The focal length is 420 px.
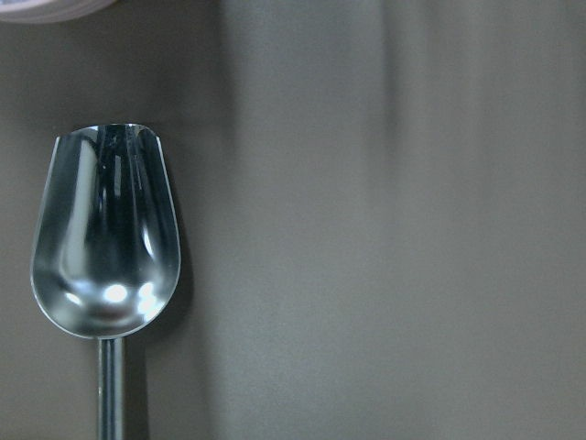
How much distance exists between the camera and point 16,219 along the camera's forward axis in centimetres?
31.3

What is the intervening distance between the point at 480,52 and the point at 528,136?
73 mm

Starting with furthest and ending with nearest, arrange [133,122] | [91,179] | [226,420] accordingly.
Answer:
[226,420] → [133,122] → [91,179]

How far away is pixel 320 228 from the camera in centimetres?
32.2

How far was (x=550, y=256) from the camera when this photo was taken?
1.087 feet

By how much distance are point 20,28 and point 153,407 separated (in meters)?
0.297

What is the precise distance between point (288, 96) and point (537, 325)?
0.871 ft

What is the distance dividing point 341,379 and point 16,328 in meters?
0.252

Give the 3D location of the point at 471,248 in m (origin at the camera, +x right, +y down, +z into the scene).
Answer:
(0.137, 0.023, 0.328)

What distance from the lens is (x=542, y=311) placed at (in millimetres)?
335

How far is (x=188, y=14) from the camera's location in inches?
12.01

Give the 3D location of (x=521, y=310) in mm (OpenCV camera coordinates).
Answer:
(180, 72, 335)

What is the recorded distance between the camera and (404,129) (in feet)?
1.043

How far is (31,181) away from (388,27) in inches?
11.25

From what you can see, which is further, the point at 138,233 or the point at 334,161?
the point at 334,161

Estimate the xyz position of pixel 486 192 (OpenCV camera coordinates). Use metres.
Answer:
(0.148, -0.020, 0.325)

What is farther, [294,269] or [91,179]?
[294,269]

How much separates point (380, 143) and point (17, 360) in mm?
321

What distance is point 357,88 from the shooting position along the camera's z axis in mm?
314

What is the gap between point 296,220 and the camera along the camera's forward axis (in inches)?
12.64

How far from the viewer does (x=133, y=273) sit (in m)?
0.290

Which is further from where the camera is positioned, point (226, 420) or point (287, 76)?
point (226, 420)

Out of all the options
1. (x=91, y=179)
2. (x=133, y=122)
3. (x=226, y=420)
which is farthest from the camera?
(x=226, y=420)
